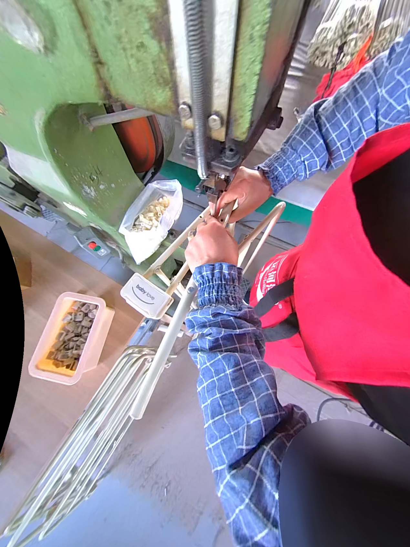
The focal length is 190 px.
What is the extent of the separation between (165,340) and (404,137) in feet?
1.110

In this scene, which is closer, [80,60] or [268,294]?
[80,60]

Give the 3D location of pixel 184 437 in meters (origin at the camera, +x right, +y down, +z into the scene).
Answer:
(-0.119, 0.936, 1.058)

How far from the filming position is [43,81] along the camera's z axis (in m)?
0.180

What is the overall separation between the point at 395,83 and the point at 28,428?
97.5 centimetres

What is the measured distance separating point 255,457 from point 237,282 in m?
0.177

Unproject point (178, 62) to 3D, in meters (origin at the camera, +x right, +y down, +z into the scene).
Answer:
(-0.019, -0.148, 0.130)

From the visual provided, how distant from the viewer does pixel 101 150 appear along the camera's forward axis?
37.4cm

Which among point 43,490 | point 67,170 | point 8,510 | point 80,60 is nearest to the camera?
point 80,60

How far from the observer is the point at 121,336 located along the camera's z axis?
1.826 feet

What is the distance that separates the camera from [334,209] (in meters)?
0.138

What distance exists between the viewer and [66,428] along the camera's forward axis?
48.2 cm

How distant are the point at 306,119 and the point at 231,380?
39.3 cm

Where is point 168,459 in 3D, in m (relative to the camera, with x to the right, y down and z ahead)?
(-0.205, 1.041, 1.036)

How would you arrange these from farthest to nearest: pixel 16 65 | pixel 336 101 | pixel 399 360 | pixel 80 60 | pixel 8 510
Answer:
pixel 8 510 > pixel 336 101 > pixel 16 65 > pixel 80 60 > pixel 399 360

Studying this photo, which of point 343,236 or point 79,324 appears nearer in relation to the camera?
point 343,236

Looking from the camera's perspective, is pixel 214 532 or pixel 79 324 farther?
pixel 214 532

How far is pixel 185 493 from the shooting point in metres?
1.005

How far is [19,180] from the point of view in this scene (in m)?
0.419

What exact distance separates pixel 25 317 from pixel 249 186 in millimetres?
757

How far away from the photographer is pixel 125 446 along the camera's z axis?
3.503 ft

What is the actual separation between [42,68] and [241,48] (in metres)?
0.185

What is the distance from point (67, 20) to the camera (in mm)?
135
